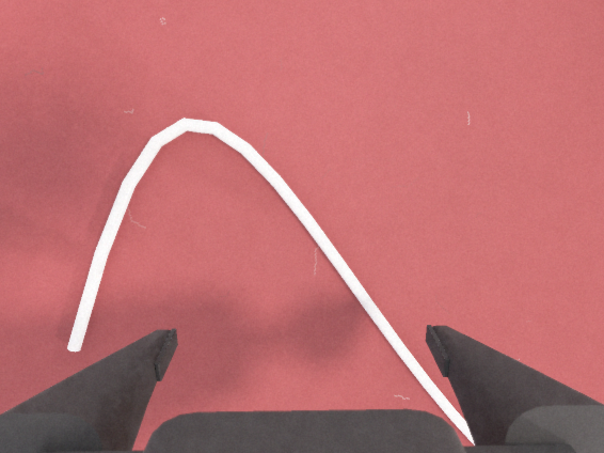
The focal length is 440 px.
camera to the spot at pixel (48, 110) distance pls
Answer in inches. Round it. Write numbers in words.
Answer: Five inches.
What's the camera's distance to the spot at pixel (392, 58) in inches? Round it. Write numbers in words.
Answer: Six inches.
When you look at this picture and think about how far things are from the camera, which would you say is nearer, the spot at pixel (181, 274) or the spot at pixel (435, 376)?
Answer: The spot at pixel (181, 274).
